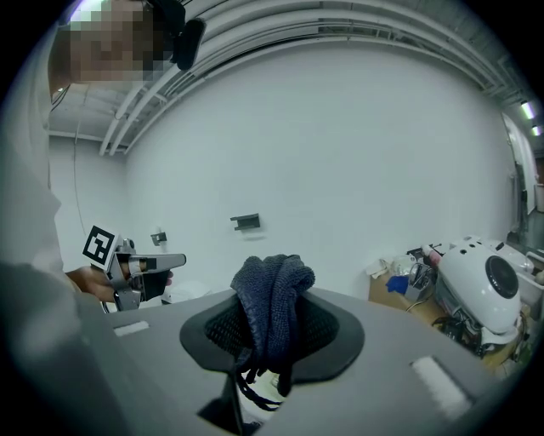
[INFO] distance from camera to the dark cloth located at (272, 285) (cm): 8.5
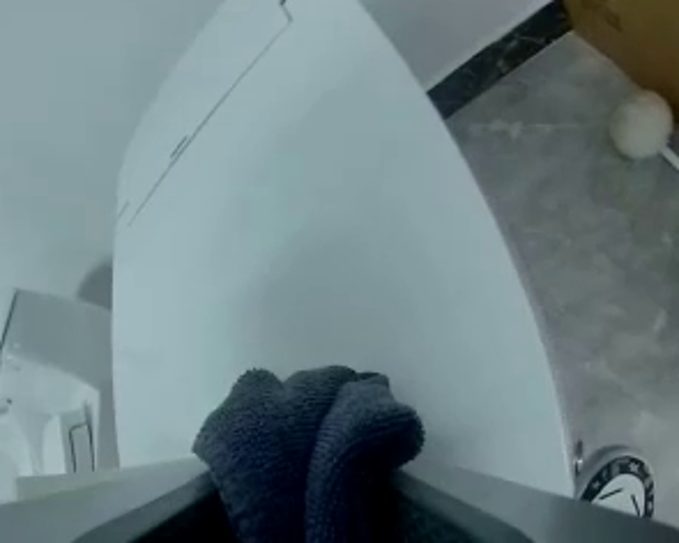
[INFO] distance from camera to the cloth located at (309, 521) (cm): 7.3
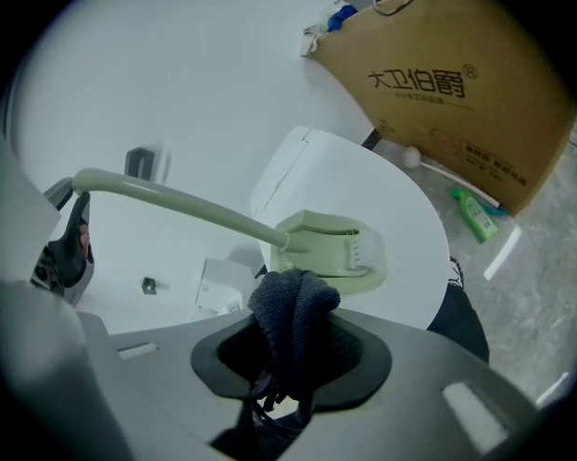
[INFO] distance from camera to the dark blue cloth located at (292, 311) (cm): 8.0
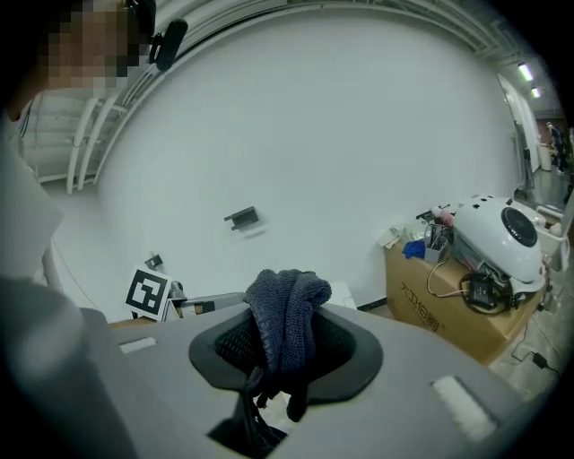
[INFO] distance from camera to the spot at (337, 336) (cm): 6.4
